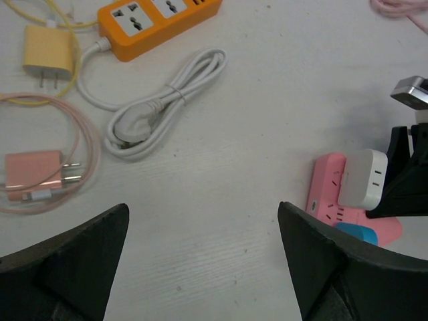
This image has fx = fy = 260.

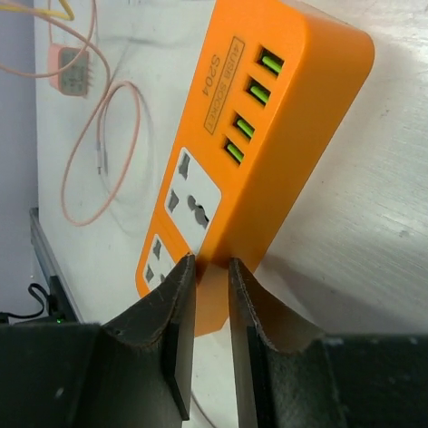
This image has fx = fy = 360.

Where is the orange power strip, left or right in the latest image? Right
